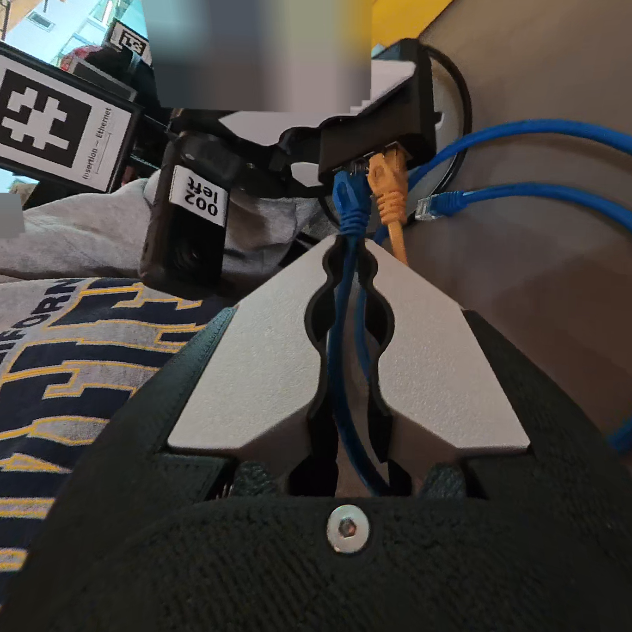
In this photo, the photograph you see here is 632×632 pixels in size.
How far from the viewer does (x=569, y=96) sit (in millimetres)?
170

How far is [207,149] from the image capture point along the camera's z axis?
0.21 m

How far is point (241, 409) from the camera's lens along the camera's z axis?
75mm

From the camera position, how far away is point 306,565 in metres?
0.05

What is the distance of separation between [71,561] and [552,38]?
286 mm

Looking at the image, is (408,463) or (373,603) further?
(408,463)

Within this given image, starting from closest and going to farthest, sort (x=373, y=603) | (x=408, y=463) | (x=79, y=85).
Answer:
(x=373, y=603) → (x=408, y=463) → (x=79, y=85)

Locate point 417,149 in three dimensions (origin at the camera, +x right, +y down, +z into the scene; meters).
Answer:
(0.041, -0.067, 0.136)

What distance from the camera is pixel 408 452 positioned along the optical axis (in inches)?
2.86

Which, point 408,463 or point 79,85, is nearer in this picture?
point 408,463

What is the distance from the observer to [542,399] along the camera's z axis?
7.0 cm

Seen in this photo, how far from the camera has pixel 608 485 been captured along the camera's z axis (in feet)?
0.19

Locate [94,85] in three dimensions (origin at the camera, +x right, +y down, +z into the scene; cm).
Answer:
(-49.4, -52.8, 83.7)

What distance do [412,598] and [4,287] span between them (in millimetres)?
382

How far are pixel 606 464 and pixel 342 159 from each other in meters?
0.13

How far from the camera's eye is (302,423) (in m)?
0.07

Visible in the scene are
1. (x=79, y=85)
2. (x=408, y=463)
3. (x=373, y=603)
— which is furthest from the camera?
(x=79, y=85)

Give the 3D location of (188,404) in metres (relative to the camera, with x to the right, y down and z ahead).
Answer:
(-0.023, 0.016, 0.077)

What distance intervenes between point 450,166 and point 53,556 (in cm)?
23.8

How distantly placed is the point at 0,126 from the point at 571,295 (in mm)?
1095

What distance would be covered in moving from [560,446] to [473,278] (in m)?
0.15

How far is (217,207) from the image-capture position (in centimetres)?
25.2
